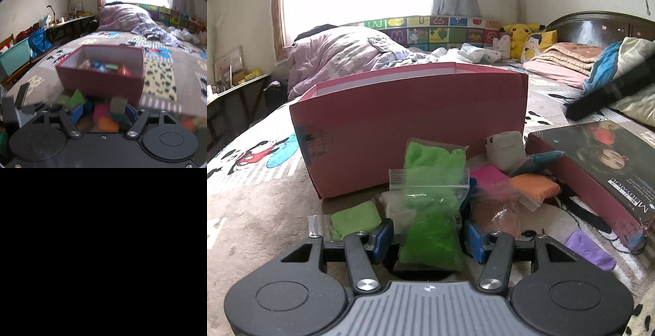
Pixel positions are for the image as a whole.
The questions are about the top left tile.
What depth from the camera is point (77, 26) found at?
1848mm

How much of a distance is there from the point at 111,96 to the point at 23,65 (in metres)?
1.231

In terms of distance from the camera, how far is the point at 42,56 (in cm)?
104.4

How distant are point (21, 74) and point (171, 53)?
5.108ft

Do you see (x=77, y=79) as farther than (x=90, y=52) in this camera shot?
No

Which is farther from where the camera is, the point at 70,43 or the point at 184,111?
the point at 70,43

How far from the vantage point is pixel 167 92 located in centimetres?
30.2

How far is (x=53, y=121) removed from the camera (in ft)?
0.246

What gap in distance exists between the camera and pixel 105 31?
105.0 cm

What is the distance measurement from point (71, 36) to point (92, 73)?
2152mm

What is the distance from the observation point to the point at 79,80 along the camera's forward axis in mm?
284

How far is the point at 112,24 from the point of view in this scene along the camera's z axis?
1.014 meters

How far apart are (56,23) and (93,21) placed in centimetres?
63.3

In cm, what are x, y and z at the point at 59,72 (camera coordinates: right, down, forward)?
(-15.1, -3.6, 30.2)

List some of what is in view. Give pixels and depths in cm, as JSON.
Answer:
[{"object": "patterned bedcover", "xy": [161, 72], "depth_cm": 38.8}, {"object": "red box", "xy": [101, 82], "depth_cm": 25.7}, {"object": "black phone", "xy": [22, 94], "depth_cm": 34.8}]

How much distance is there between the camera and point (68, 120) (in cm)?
7.1

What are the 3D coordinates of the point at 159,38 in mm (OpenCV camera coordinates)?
(523, -420, 730)

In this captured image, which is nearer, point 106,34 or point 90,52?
point 90,52
